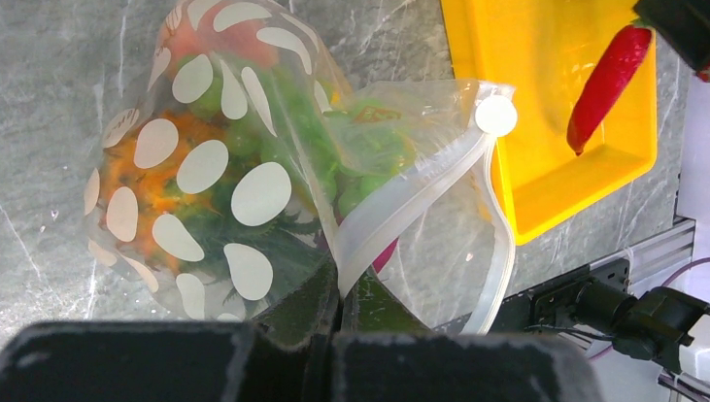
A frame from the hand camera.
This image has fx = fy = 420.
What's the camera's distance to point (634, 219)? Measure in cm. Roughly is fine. 61
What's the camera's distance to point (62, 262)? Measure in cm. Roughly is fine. 30
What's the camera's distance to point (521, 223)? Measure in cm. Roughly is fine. 43
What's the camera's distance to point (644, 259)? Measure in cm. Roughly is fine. 65
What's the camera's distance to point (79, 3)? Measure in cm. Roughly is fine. 28
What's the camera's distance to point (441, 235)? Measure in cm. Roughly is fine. 45
